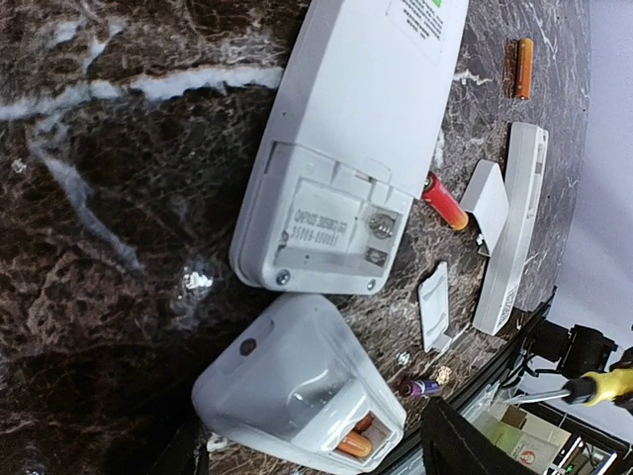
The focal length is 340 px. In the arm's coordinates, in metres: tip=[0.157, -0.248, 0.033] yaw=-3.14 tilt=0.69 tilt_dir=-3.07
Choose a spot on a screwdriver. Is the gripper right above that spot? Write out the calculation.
Screwdriver: at (584, 395)
Where the gripper would land: (310, 413)
Offset right in the picture ≈ 0.114 m
Offset up in the picture ≈ -0.034 m, after correcting for the viewing angle (in raw pixels, the point is above the landing spot)
Picture right, in the arm's axes = (cos(yaw), sin(yaw)) = (cos(-3.14), sin(-3.14)) = (-1.000, -0.002)
Picture up, in the arm's axes = (-sin(yaw), cos(yaw)) = (0.002, -1.000)
Move = offset right × picture right + offset up × picture up = 0.114 × (-1.000, -0.002) + (-0.034) × (0.002, -1.000) = (-0.114, 0.034) m
Goal = tip + move = (0.157, -0.248) + (-0.114, 0.034) = (0.043, -0.214) m
Length of the move = √((-0.114)² + 0.034²) = 0.119 m
Lined up (within 0.02 m)? 0.119 ≥ 0.02, so no
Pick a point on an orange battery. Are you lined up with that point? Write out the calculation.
Orange battery: at (526, 45)
Where the gripper would land: (310, 413)
Offset right in the picture ≈ 0.197 m
Offset up in the picture ≈ 0.139 m
Picture right, in the arm's axes = (cos(yaw), sin(yaw)) = (cos(-3.14), sin(-3.14)) = (-1.000, -0.002)
Picture up, in the arm's axes = (-sin(yaw), cos(yaw)) = (0.002, -1.000)
Move = offset right × picture right + offset up × picture up = 0.197 × (-1.000, -0.002) + 0.139 × (0.002, -1.000) = (-0.197, -0.139) m
Goal = tip + move = (0.157, -0.248) + (-0.197, -0.139) = (-0.040, -0.387) m
Length of the move = √((-0.197)² + (-0.139)²) = 0.241 m
Lined up (within 0.02 m)? 0.241 ≥ 0.02, so no
